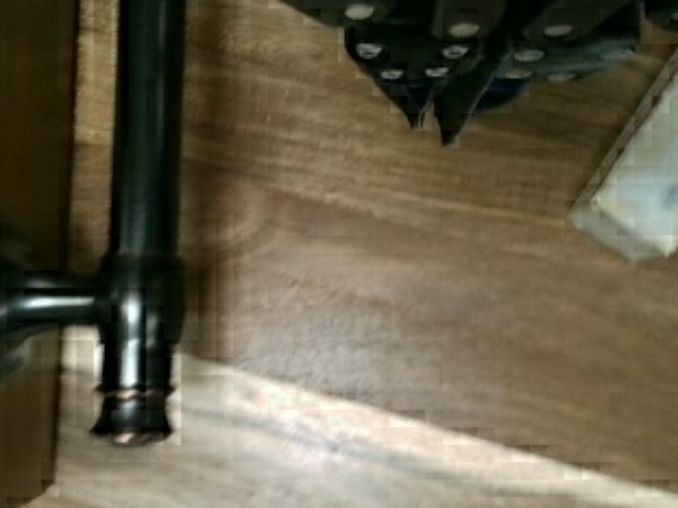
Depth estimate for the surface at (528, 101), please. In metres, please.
0.276m
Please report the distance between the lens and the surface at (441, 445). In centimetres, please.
26.3cm
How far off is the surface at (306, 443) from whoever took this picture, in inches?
10.4in
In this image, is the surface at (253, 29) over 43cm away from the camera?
Nope
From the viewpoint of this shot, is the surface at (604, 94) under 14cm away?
Nope
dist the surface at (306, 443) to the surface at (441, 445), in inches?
2.1in
